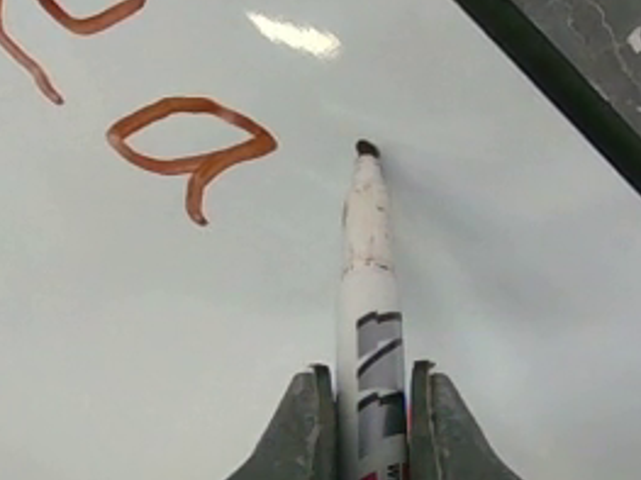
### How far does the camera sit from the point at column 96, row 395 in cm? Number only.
24.5

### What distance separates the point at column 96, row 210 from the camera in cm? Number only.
21.8

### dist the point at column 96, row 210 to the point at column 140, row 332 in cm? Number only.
2.9

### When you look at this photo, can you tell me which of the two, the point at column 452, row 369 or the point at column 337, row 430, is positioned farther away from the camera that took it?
point at column 452, row 369

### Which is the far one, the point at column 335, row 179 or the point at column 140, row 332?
point at column 140, row 332

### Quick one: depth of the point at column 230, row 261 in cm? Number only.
21.1

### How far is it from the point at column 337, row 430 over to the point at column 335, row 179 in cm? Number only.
8.1

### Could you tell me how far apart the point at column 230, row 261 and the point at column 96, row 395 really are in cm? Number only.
5.8

